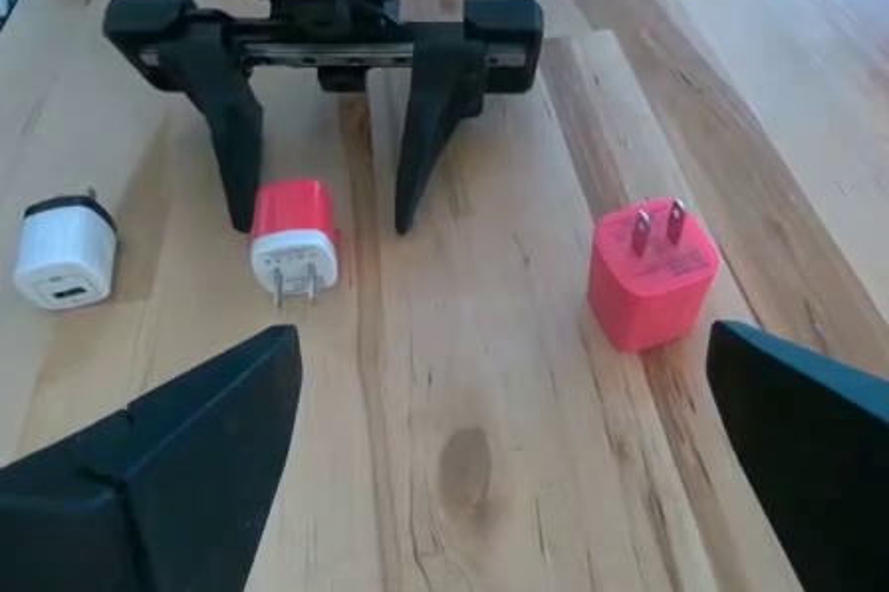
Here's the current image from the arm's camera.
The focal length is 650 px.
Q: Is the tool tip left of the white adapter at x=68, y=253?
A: No
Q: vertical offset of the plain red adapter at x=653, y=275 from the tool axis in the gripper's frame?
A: Down 0.026 m
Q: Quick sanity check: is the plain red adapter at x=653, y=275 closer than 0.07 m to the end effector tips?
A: No
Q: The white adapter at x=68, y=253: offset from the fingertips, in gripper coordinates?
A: Left 0.158 m / down 0.035 m / forward 0.127 m
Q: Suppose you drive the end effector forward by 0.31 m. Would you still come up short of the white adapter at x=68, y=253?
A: No
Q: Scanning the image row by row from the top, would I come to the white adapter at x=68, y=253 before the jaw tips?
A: Yes
